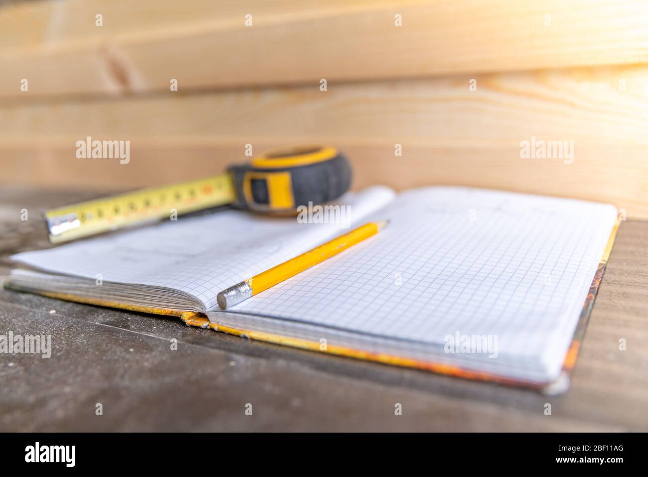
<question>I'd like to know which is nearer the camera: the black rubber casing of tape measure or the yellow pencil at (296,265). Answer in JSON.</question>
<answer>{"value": "yellow pencil"}</answer>
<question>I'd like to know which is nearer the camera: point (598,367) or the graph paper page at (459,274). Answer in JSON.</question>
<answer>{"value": "point (598,367)"}</answer>
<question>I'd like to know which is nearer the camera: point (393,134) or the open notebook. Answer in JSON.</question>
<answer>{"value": "open notebook"}</answer>
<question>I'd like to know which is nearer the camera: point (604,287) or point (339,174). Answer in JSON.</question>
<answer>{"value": "point (604,287)"}</answer>
